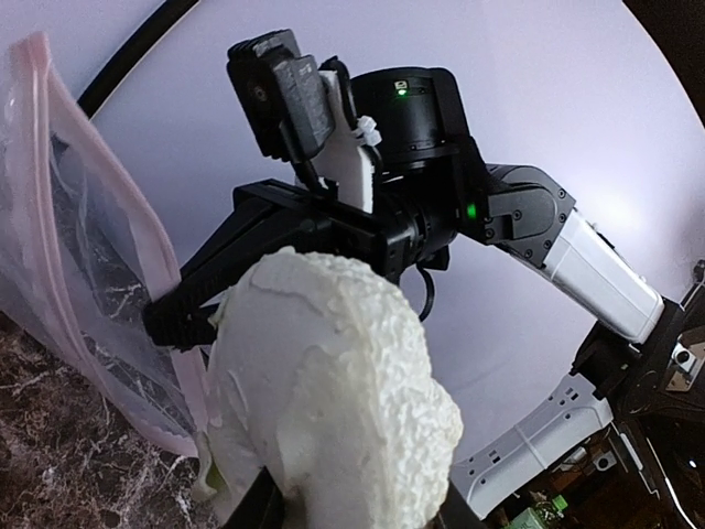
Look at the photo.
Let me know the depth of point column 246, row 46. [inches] I'd estimate 4.9 inches.
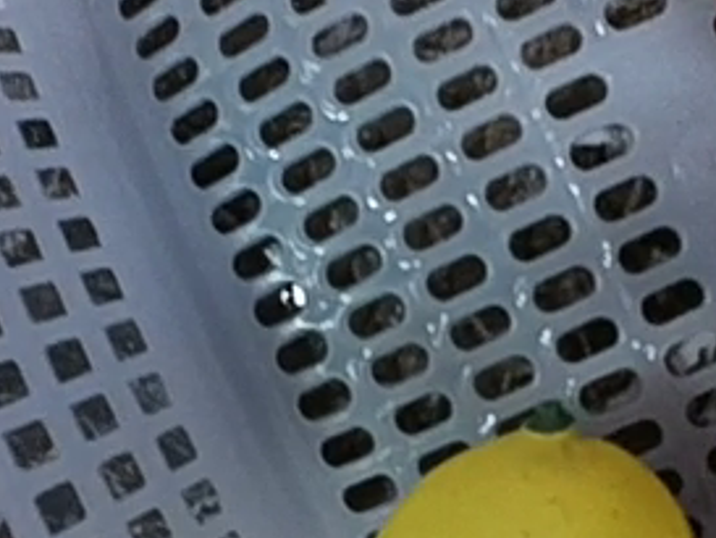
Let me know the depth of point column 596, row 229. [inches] I'd estimate 5.7 inches.
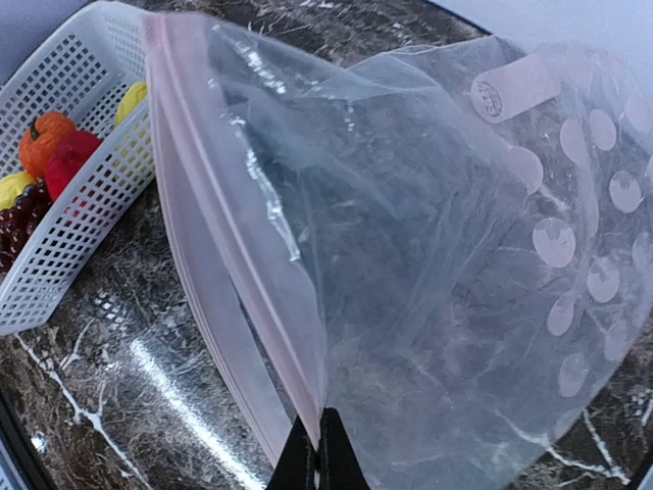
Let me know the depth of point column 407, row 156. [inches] I'd estimate 11.5 inches.
